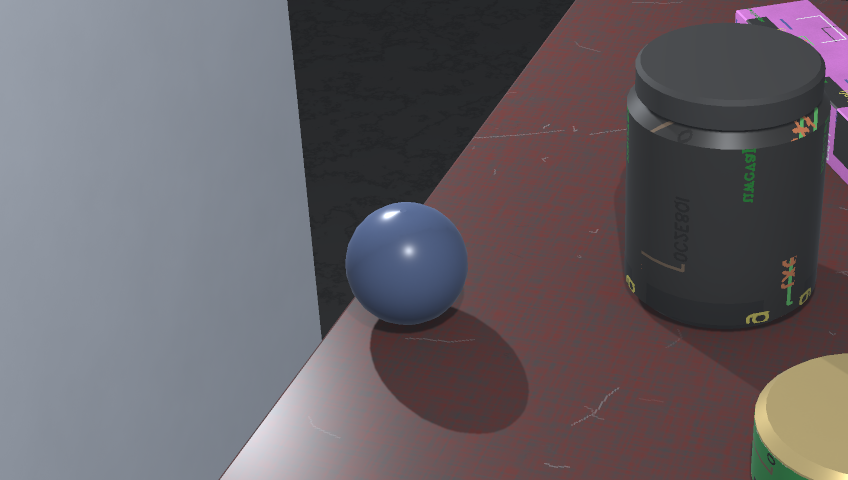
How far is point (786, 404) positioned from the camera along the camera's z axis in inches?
24.86

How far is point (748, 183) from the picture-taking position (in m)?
0.691

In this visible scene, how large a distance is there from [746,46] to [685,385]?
0.149 meters

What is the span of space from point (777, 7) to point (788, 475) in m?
0.405

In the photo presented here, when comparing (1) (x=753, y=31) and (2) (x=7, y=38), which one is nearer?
(1) (x=753, y=31)

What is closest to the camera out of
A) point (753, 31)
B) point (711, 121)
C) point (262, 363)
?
point (711, 121)

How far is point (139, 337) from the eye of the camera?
106.6 centimetres

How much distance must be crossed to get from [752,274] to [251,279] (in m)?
0.563

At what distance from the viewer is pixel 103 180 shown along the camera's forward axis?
0.996 meters

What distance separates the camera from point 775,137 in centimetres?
68.4

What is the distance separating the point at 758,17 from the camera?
93.3 centimetres

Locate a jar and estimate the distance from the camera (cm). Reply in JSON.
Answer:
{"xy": [725, 174], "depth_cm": 68.9}

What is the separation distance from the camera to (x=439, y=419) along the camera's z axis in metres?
0.692

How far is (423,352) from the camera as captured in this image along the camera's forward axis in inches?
28.86

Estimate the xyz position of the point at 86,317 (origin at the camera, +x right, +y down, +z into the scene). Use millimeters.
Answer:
(-204, 47, 1001)

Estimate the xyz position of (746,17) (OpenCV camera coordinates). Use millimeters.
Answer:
(181, -125, 933)

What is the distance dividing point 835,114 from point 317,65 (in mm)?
2037

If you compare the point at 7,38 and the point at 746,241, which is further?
the point at 7,38
